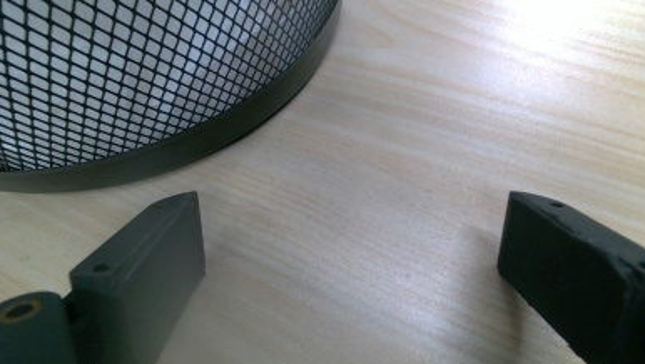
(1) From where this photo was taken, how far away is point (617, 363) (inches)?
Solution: 2.6 inches
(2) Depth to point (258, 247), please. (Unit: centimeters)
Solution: 13.8 centimeters
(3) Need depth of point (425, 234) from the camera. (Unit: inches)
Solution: 5.4 inches
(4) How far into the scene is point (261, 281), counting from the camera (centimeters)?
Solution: 13.1 centimeters
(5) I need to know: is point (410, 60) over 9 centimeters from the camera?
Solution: yes
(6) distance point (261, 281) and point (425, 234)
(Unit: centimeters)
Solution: 6.3 centimeters
